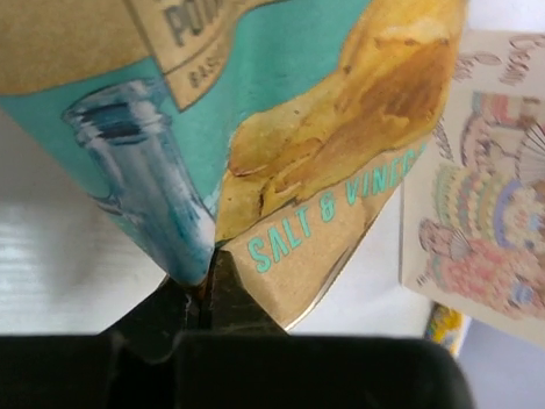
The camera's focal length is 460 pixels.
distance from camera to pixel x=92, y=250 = 6.8 inches
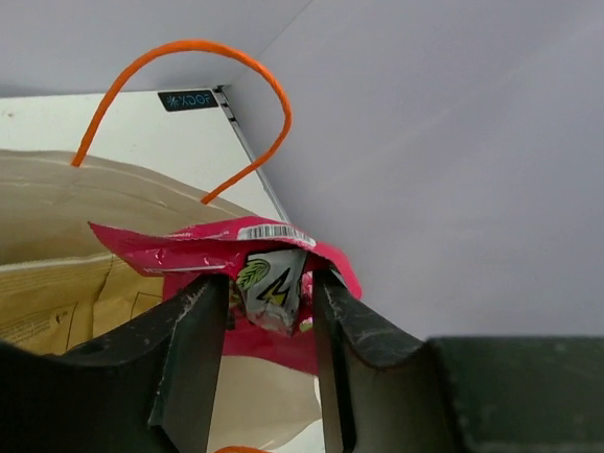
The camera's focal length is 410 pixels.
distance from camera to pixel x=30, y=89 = 18.1 inches
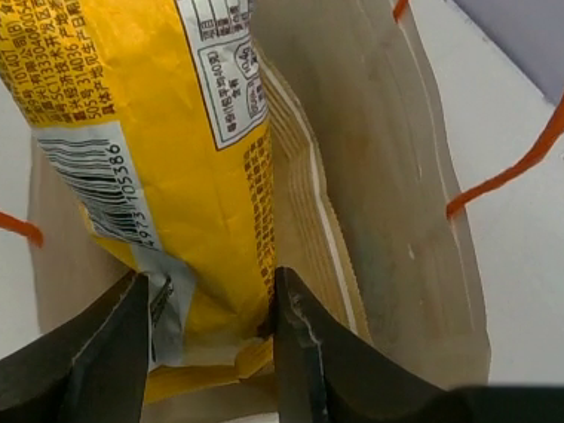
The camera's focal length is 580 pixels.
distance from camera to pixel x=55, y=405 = 2.7 inches
